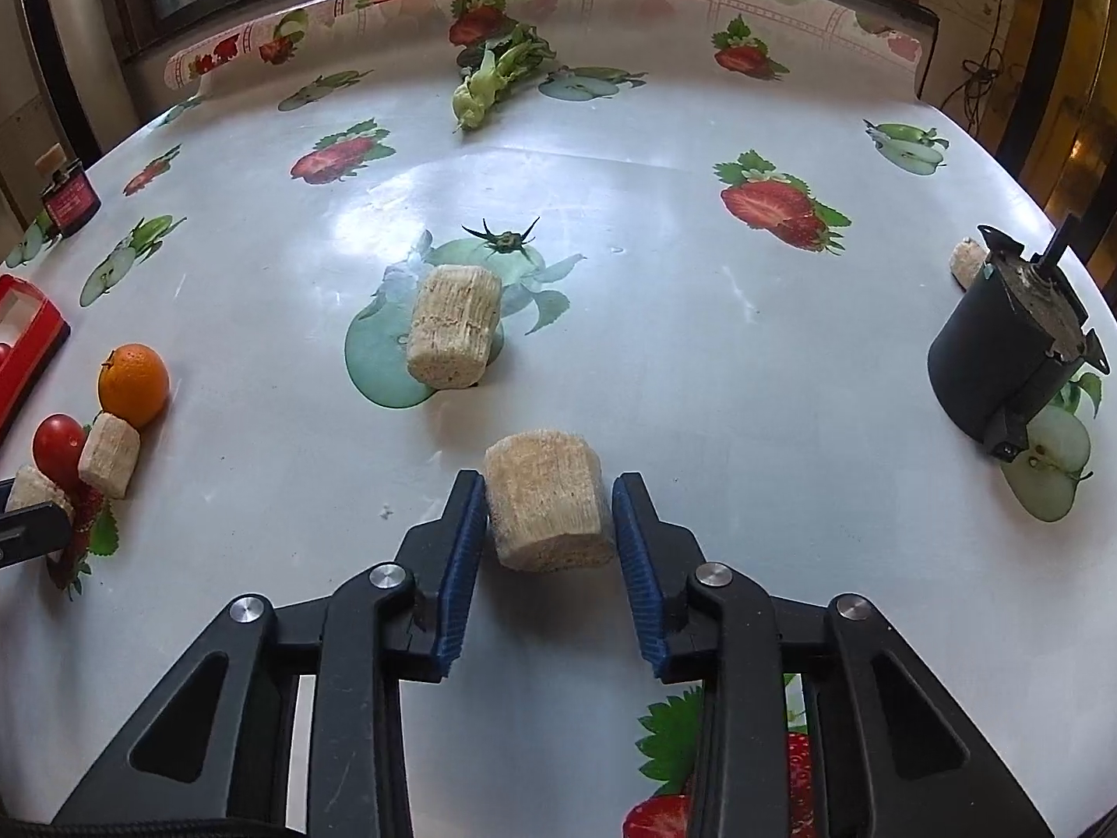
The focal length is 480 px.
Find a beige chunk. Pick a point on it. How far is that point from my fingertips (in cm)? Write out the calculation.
Where the fingertips would meet: at (550, 494), depth ≈ 12.9 cm
Beige chunk: at (544, 480), depth ≈ 11.1 cm
Ahead = object depth - fingertip depth = 11.1 - 12.9 = -1.8 cm
Right of the fingertips ≈ -0.2 cm
Down from the fingertips ≈ -0.8 cm
Total distance = √(ahead² + right² + down²) = √((-1.8)² + (-0.2)² + (-0.8)²) = 2.0 cm
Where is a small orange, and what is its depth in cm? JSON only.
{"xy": [133, 385], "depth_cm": 13.5}
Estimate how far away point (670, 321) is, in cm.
17.2
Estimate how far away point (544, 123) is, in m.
0.279
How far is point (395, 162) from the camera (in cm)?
25.7
